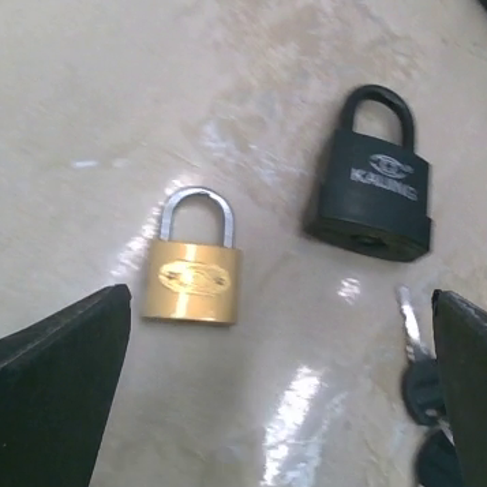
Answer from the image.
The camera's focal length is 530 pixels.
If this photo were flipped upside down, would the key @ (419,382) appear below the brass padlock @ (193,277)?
no

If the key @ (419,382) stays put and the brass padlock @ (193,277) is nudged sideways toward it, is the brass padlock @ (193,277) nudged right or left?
right

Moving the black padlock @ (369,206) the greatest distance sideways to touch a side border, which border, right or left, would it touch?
left

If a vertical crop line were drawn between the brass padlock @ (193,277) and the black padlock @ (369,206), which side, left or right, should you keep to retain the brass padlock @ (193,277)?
left

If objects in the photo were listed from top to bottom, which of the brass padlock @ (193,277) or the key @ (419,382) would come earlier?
the brass padlock

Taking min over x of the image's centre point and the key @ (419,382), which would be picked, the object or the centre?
the centre

